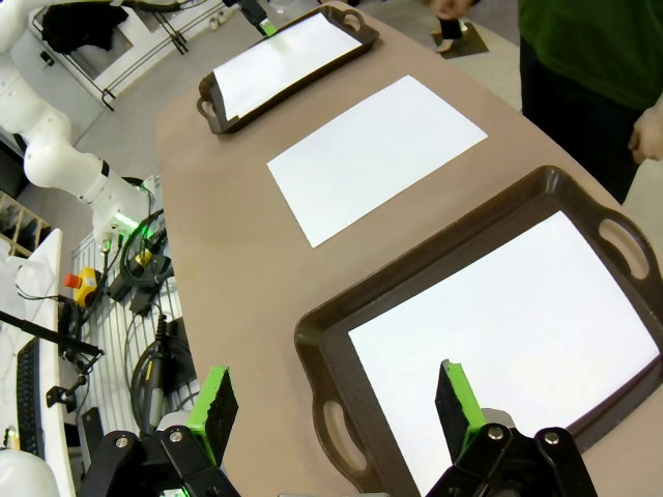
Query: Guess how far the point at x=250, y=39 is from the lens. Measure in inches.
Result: 120 inches
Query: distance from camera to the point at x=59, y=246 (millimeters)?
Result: 1035 millimeters
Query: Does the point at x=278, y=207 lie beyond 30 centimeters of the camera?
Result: yes
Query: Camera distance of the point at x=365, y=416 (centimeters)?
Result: 38 centimeters
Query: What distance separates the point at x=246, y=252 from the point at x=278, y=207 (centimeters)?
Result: 8 centimeters
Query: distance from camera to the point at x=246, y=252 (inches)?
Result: 22 inches
